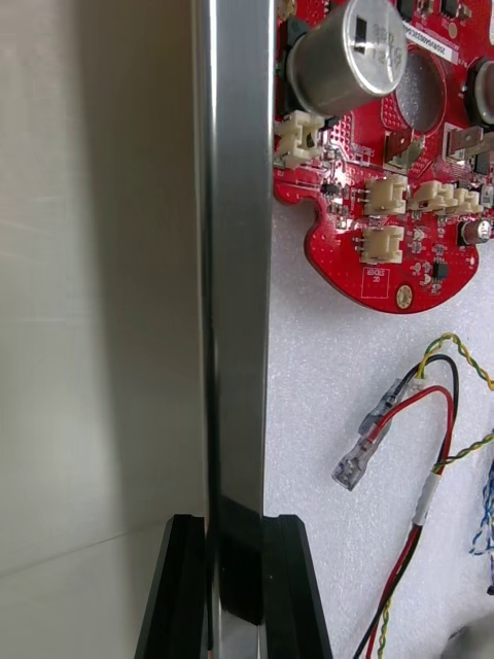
the spot at x=388, y=599 range from camera	0.25m
lens-to-spot at x=372, y=656 distance	0.26m
range to the spot at x=398, y=655	0.28m
the spot at x=470, y=419 z-depth	0.25m
